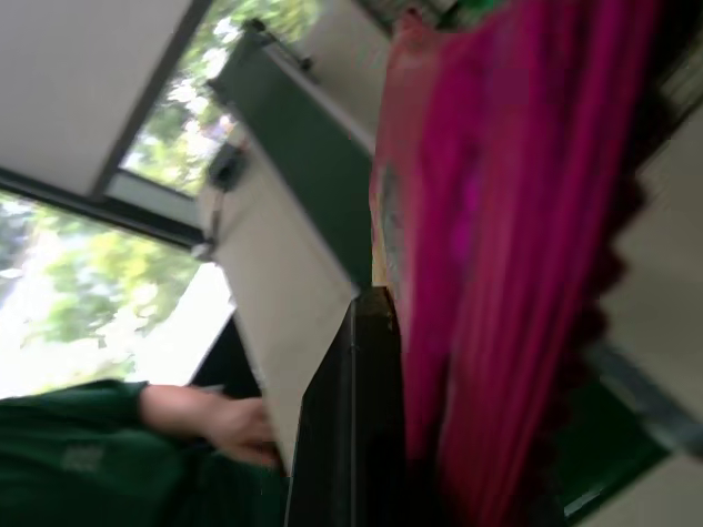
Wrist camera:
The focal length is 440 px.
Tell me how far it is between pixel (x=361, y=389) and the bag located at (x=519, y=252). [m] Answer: 0.029 metres
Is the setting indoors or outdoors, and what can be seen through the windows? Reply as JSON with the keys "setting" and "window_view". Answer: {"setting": "indoors", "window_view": "green foliage"}
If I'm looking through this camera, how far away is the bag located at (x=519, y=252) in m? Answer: 0.054 metres
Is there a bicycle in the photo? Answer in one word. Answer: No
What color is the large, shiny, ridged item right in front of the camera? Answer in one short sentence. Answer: It is mostly bright pink or magenta.
